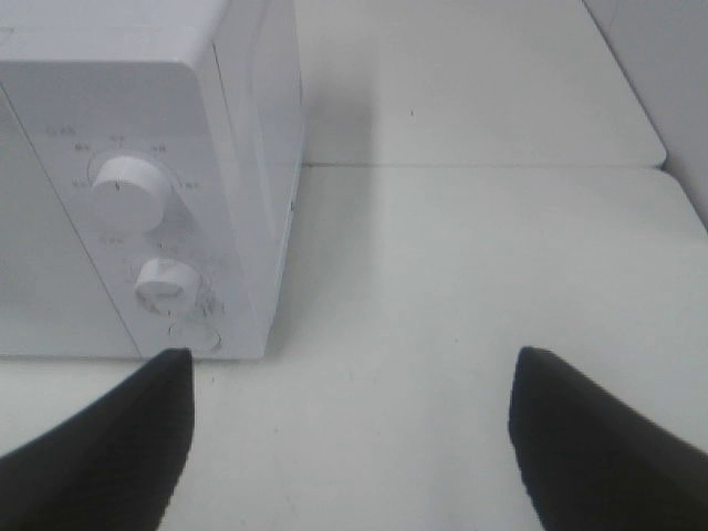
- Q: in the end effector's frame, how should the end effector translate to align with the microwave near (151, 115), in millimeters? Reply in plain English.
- Slide 92 millimeters to the left and 36 millimeters up.
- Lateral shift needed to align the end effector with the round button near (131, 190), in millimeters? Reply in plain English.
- Close to 106 millimeters to the left.
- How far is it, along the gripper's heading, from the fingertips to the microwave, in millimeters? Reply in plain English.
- I'd say 166 millimeters.
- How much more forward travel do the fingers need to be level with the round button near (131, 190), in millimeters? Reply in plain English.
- 165 millimeters.
